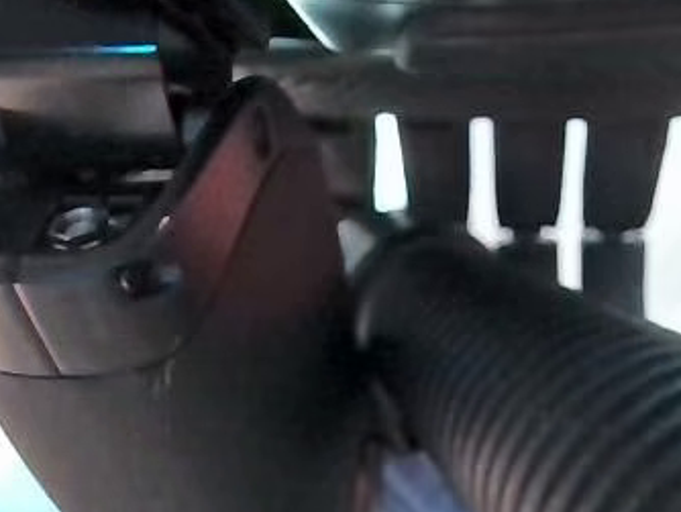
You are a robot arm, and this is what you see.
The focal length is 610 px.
measured depth of the surface at (331, 143) (inches) = 4.3
Euclidean the surface at (541, 296)–the surface at (675, 13) (inches) = 1.4
the surface at (675, 13) camera range (inches) = 2.2
the surface at (276, 249) depth estimate (inches) = 2.7
